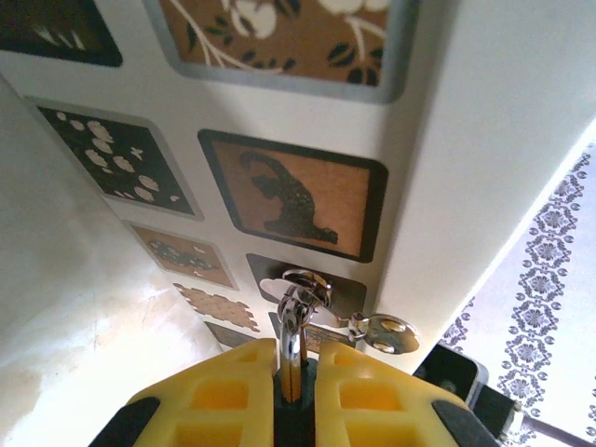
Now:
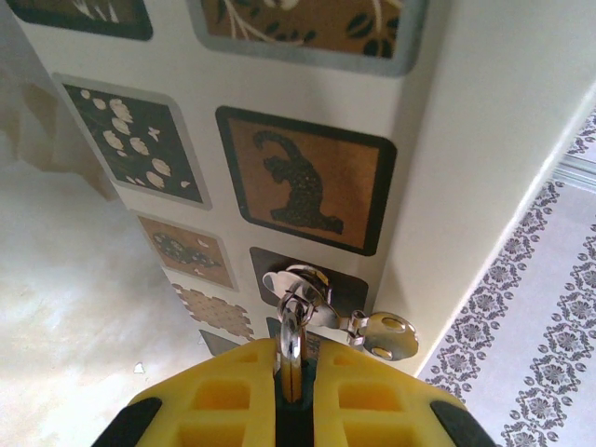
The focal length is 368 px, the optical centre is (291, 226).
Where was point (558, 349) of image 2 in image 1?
[533, 294]
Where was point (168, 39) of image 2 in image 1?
moved
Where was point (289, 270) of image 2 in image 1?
moved
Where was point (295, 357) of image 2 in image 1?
moved
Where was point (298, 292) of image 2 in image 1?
moved
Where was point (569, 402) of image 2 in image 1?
[551, 341]
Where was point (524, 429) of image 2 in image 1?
[517, 376]
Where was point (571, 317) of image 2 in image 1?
[539, 260]
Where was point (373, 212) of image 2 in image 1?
moved
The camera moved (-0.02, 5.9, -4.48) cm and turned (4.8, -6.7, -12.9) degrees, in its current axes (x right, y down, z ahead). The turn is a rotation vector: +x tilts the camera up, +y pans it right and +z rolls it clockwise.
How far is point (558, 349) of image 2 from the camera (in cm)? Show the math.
Match in image 1: (533, 294)
Lens distortion: small
With the camera's turn undone = (533, 294) rotated by (-4.8, 6.7, 12.9) degrees = (579, 398)
Parallax in y = 398 - 349 = 49 px
Pixels from centre = 398 - 226 = 172 px
Depth = (focal length · move down - pixels from centre · move ahead) / parallax = (368 · 5.9 - 172 · (-4.48)) / 49 = (2171.2 - (-770.56)) / 49 = 2941.76 / 49 = 60.0 cm
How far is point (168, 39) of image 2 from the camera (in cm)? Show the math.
Match in image 1: it moved, so can't triangulate
Depth ≈ 5.2 cm
